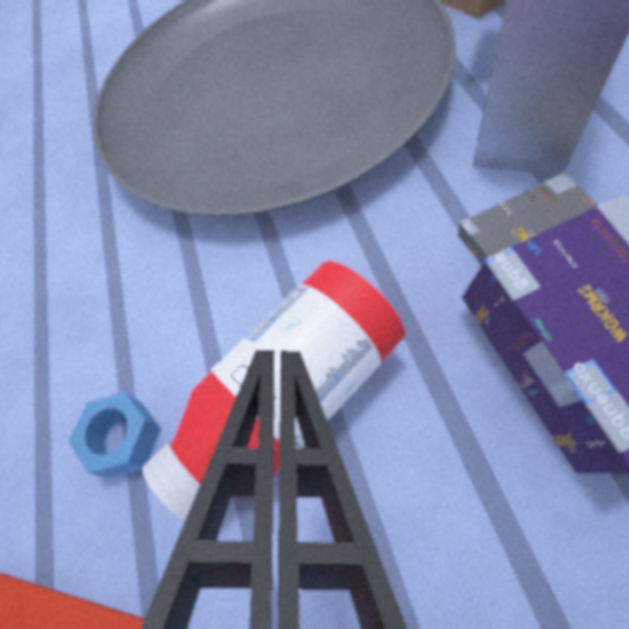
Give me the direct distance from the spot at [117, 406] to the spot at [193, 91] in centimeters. 22
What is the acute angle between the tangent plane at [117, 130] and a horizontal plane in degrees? 29
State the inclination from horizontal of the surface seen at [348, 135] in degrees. 0
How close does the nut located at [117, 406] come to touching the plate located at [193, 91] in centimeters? 10
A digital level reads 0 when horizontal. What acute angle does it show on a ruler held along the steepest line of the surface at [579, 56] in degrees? 90
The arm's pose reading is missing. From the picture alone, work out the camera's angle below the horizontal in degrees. 62
